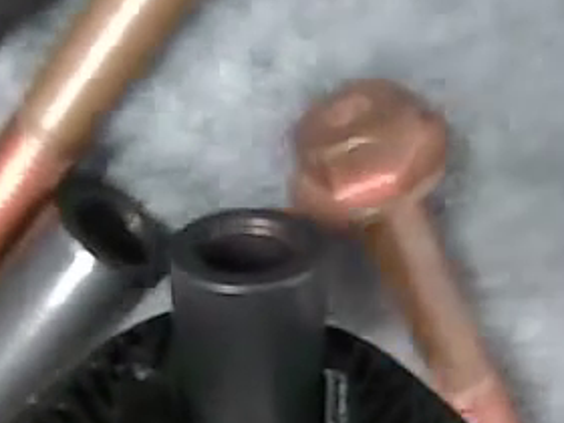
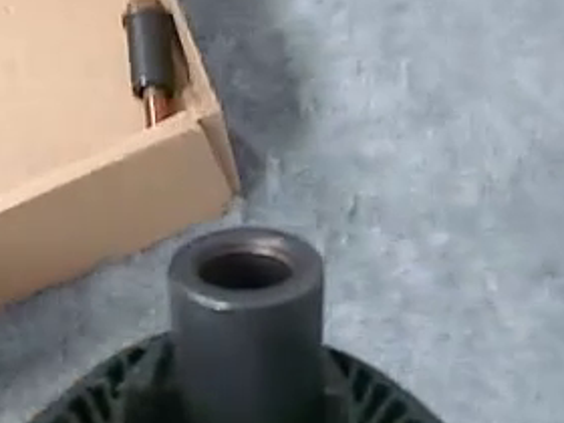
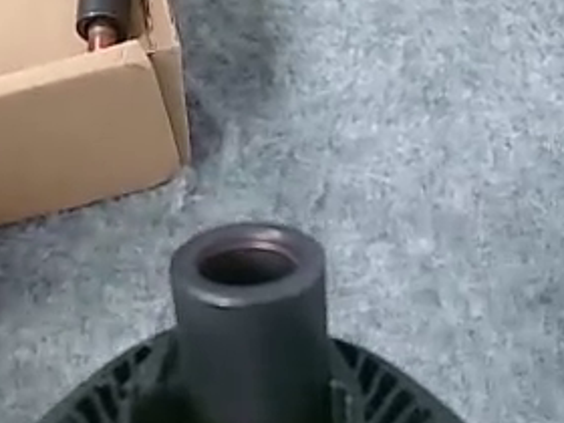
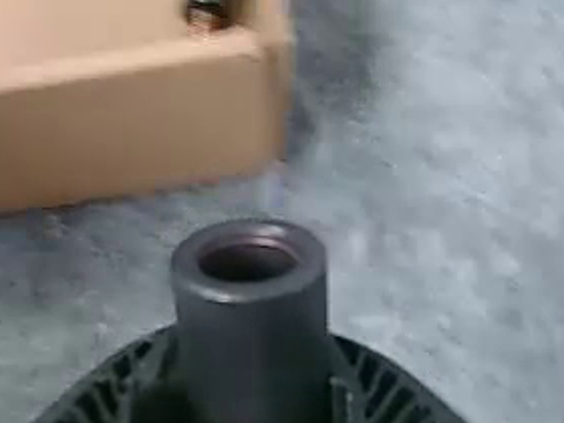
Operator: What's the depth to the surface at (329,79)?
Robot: Roughly 29.7 centimetres from the viewpoint.
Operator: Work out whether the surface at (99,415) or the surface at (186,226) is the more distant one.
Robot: The more distant is the surface at (186,226).
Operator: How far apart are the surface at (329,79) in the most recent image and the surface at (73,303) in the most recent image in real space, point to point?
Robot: My estimate is 10.7 centimetres.
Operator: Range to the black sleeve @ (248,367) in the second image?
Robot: Around 11.1 centimetres.
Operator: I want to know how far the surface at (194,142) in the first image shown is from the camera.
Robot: It's 11.5 centimetres away.
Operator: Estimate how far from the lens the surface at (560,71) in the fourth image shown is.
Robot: Its depth is about 29.0 centimetres.
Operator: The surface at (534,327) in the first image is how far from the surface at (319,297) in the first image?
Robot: I'd say 3.8 centimetres.
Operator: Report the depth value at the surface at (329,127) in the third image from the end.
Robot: Maybe 34.8 centimetres.
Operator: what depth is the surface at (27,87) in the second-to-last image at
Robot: Looks like 22.9 centimetres.
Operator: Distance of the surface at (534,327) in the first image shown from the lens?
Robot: That's 13.0 centimetres.
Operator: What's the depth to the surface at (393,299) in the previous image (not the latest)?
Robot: Looks like 26.3 centimetres.
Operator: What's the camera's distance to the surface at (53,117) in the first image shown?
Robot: That's 11.0 centimetres.
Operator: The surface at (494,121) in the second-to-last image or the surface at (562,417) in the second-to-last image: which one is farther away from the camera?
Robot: I think the surface at (494,121) in the second-to-last image.
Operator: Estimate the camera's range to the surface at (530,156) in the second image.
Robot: Around 32.7 centimetres.
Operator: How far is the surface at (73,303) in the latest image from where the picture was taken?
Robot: Its depth is about 26.8 centimetres.
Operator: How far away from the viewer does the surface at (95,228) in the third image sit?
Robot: Approximately 27.7 centimetres.
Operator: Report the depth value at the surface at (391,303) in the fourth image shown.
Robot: About 26.3 centimetres from the camera.
